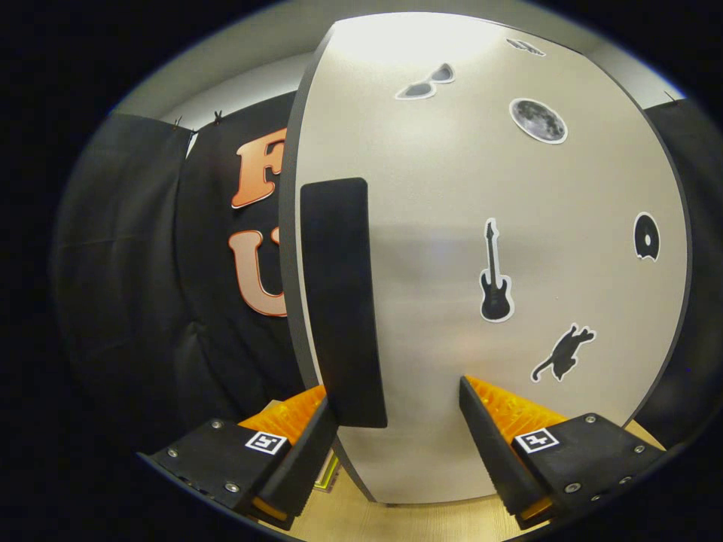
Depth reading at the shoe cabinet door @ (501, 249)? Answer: 4.8 in
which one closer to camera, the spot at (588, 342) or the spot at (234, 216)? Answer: the spot at (588, 342)
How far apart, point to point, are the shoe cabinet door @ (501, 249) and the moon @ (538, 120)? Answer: 4.5 in
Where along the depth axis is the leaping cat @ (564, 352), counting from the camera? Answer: 4.6 in
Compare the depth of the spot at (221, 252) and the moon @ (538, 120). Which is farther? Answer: the spot at (221, 252)
